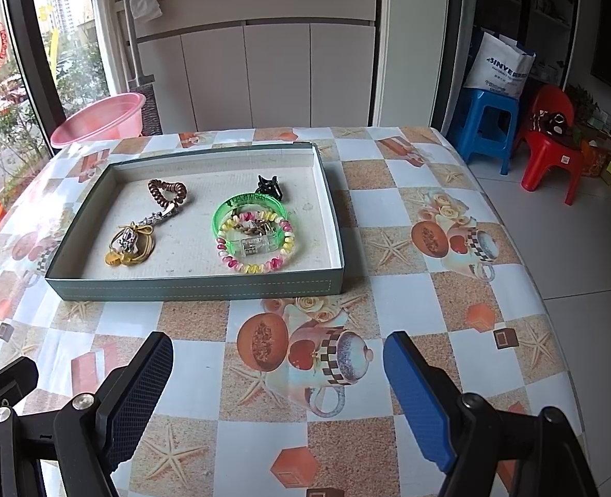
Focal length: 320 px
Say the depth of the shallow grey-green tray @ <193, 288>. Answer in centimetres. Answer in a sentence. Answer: The distance between the lens and the shallow grey-green tray @ <193, 288> is 25 centimetres.
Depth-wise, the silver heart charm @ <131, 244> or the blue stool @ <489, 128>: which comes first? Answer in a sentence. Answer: Of the two, the silver heart charm @ <131, 244> and the blue stool @ <489, 128>, the one nearest the camera is the silver heart charm.
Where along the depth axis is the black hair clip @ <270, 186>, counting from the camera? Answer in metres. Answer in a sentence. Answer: Along the camera's viewing axis, the black hair clip @ <270, 186> is 0.35 metres out.
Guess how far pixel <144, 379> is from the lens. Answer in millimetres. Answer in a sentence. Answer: The estimated depth of pixel <144, 379> from the camera is 81 millimetres.
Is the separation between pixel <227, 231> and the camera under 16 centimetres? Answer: Nope
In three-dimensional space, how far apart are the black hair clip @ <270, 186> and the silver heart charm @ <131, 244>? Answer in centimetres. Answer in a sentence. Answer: Measured in 3D, the distance from the black hair clip @ <270, 186> to the silver heart charm @ <131, 244> is 17 centimetres.
